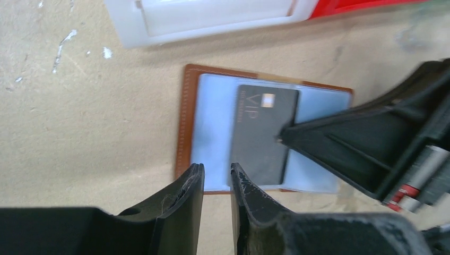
> If the gripper were to line up with the dark card, would it shift left or right?
(A) left
(B) right
B
> Along the viewing direction, how far away is the dark card?
(A) 33.1 cm
(B) 19.2 cm
B
